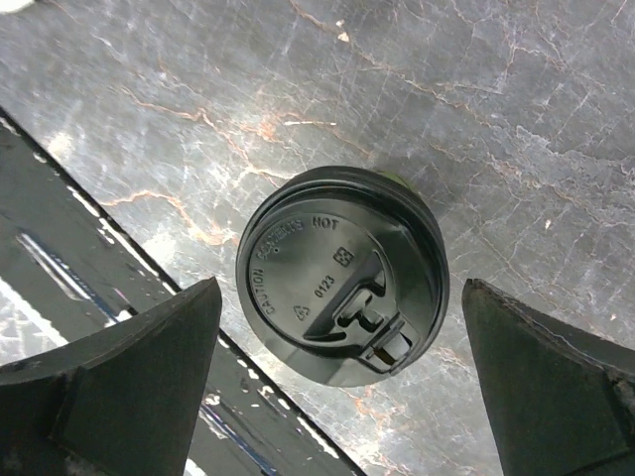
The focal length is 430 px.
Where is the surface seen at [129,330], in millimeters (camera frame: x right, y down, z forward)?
(-42, 21, 99)

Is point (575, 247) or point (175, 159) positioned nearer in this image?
point (575, 247)

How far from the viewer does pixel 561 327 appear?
9.5cm

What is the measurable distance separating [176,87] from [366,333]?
0.695 ft

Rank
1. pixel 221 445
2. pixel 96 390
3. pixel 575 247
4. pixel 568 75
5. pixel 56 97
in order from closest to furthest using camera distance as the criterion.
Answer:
pixel 96 390
pixel 568 75
pixel 575 247
pixel 56 97
pixel 221 445

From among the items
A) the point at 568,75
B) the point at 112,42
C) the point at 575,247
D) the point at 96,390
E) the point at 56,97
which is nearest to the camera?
the point at 96,390

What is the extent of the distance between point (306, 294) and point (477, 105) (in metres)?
0.154

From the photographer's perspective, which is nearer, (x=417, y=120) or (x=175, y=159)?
(x=417, y=120)

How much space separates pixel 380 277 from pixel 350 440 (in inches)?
8.91

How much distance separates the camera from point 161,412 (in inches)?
4.08

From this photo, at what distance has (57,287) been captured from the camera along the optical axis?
1.175 feet

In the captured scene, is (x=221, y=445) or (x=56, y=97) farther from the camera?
(x=221, y=445)

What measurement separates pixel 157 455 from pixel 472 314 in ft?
0.317

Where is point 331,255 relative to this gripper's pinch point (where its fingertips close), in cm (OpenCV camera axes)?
(-0.3, -1.1, 0.9)

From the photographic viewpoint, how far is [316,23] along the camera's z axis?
0.249m

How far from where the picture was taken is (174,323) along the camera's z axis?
0.111 m

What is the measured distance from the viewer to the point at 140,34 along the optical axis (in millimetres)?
280

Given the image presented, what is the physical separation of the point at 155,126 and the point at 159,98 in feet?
0.061

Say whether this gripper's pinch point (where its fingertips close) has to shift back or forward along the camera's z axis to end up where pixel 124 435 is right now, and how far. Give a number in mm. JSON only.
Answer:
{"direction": "back", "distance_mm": 62}

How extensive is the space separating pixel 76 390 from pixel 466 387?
27.3cm

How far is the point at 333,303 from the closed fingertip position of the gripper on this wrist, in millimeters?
17

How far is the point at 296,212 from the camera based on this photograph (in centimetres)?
15.7

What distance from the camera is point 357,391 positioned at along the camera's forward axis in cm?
31.6

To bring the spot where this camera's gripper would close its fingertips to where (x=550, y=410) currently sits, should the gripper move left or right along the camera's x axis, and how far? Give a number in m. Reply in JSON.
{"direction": "right", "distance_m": 0.039}

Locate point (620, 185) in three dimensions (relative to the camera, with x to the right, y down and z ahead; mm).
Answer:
(171, -29, 229)

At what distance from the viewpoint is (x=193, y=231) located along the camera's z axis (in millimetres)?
313

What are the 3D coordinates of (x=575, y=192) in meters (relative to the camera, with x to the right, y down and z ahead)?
(0.149, -0.026, 0.237)
